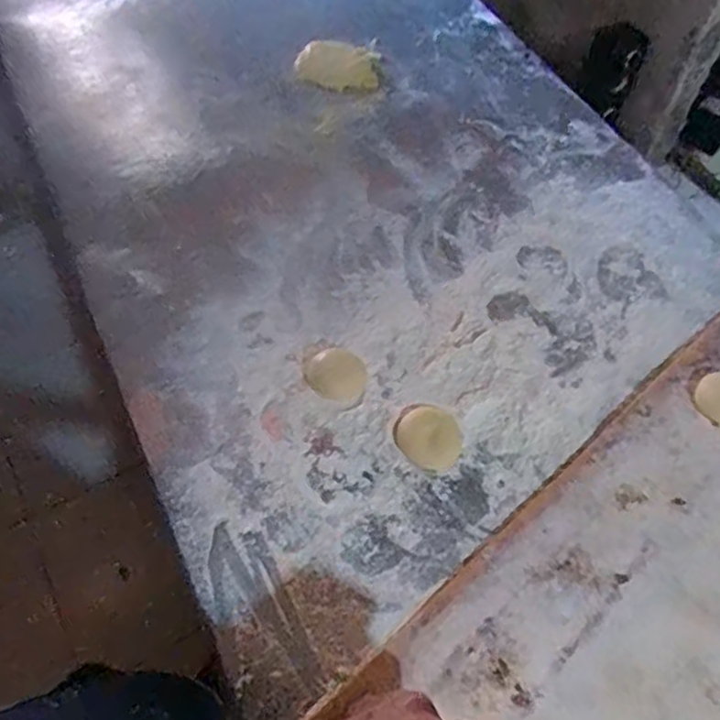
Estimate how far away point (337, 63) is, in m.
0.82
